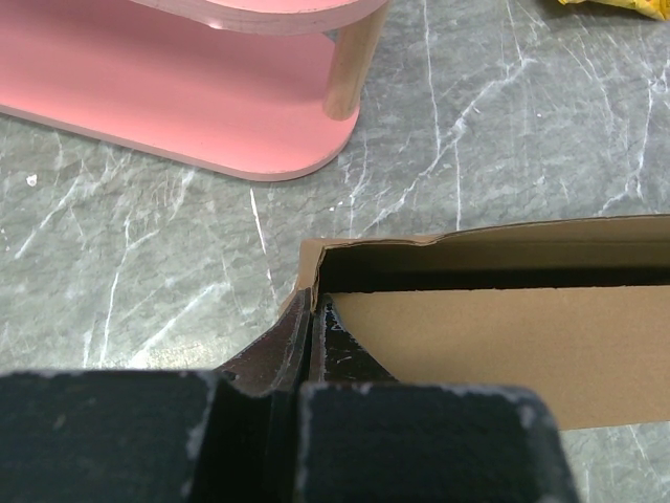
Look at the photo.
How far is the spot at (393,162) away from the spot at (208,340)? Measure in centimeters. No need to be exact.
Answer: 24 centimeters
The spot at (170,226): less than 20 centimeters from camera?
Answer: No
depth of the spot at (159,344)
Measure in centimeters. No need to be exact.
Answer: 32 centimeters
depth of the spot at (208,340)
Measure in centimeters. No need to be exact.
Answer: 33 centimeters
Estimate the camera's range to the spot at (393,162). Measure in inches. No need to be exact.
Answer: 16 inches
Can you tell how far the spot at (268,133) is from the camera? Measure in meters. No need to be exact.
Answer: 0.36 meters
